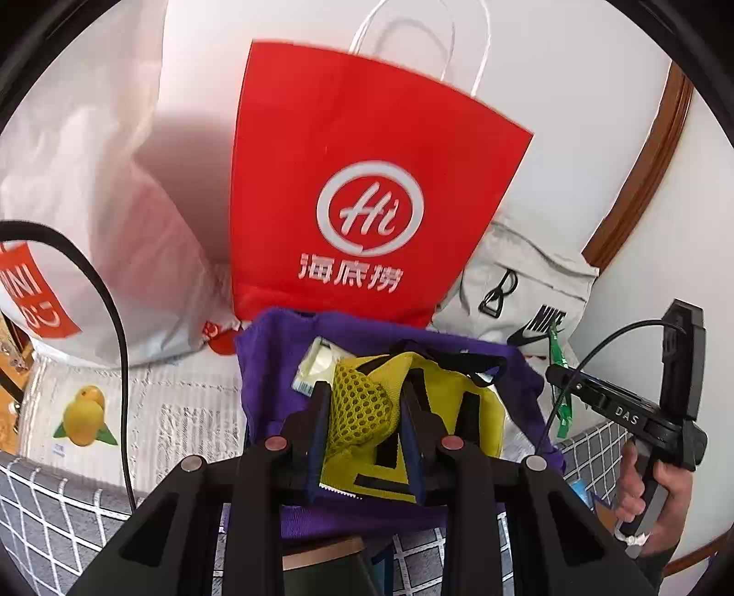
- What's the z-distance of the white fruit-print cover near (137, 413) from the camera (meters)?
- roughly 0.19m
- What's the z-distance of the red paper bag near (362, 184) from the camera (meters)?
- roughly 0.19m
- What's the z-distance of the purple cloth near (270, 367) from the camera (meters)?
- roughly 0.24m
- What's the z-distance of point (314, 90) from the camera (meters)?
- roughly 0.14m
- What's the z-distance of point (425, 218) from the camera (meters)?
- roughly 0.22m
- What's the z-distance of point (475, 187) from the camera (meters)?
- roughly 0.20m
